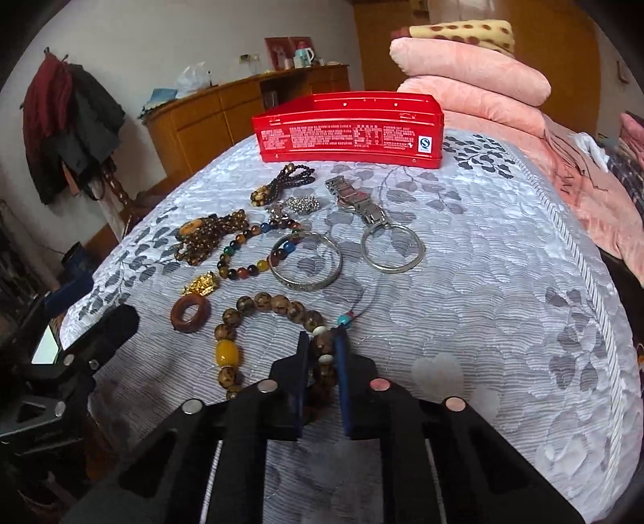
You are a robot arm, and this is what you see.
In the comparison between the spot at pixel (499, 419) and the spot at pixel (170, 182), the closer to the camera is the spot at pixel (499, 419).
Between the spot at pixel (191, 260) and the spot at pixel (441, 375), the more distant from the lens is the spot at pixel (191, 260).
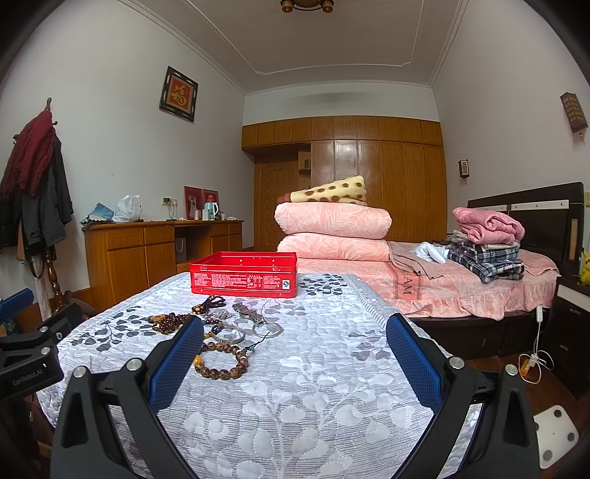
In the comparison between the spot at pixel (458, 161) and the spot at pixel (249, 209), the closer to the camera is the spot at pixel (458, 161).
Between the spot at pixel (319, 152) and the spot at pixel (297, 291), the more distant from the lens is the spot at pixel (319, 152).
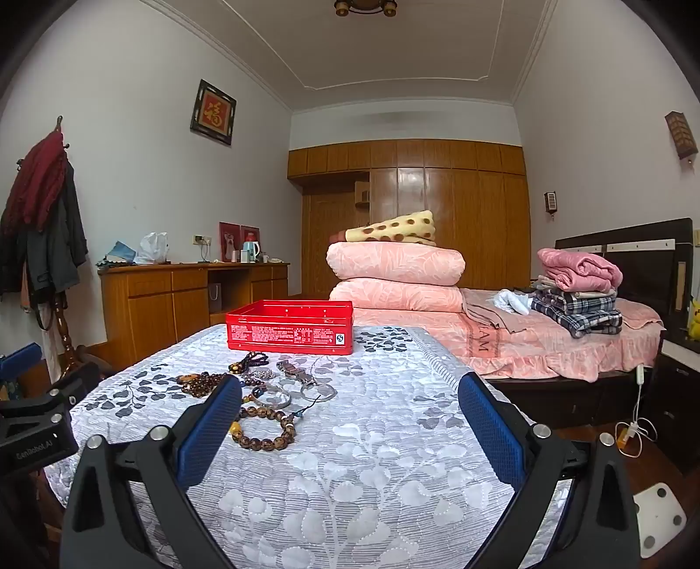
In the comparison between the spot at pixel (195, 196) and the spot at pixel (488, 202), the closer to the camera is the spot at pixel (195, 196).
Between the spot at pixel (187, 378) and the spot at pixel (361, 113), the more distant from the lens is the spot at pixel (361, 113).
